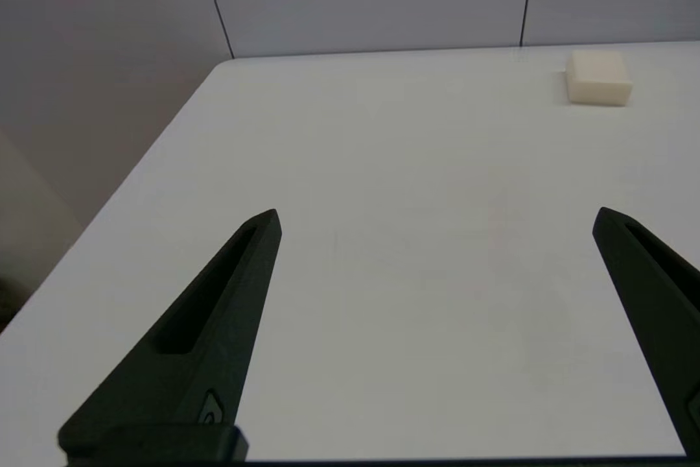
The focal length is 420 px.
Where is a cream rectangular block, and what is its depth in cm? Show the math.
Position in the image: (597, 78)
Edge pixels: (565, 78), (629, 78)
Span in pixels = 629 − 565 = 64 px
Real span ≈ 6.4 cm
Distance = focal length × real span ÷ span in pixels = 420 × 6.4 ÷ 64 = 42.0 cm
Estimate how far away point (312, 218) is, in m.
0.34
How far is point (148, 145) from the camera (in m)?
0.69
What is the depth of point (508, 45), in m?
0.57
